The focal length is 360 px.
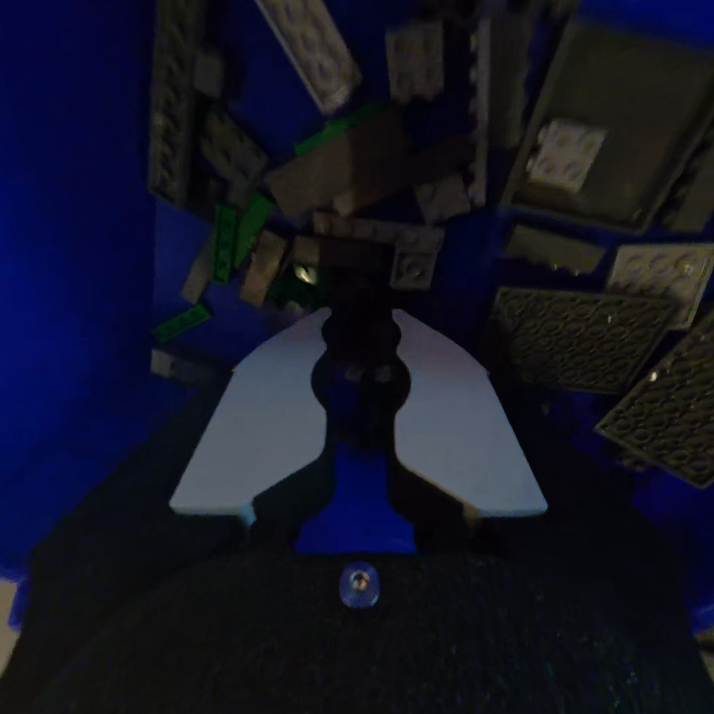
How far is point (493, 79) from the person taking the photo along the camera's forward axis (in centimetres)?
9.7

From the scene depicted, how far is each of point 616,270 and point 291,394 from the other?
122 mm

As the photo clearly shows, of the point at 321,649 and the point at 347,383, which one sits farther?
the point at 347,383

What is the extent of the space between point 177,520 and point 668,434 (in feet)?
0.589

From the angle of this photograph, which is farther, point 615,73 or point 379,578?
point 615,73

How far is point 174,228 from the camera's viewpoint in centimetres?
14.1

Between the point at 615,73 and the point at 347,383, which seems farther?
the point at 347,383

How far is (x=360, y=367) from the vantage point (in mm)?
160

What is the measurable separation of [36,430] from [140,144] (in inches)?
4.12

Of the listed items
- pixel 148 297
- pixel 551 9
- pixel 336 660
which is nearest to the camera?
pixel 336 660

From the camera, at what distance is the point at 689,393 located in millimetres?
139

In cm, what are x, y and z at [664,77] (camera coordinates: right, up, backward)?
(8.6, 7.9, -9.4)

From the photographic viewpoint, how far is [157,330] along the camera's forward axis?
165mm

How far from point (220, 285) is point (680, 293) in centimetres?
17.9

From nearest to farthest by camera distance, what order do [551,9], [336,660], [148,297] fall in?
[336,660], [551,9], [148,297]

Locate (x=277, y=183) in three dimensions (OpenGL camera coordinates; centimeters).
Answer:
(-2.7, 6.0, -12.0)

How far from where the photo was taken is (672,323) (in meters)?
0.130

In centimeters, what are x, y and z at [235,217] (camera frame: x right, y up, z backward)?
(-4.5, 5.2, -13.0)

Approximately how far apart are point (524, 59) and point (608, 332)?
3.76 inches

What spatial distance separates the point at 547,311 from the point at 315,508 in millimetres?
109

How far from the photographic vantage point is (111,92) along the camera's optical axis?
0.100m

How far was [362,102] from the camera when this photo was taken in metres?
0.110

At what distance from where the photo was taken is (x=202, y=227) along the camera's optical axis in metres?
0.140
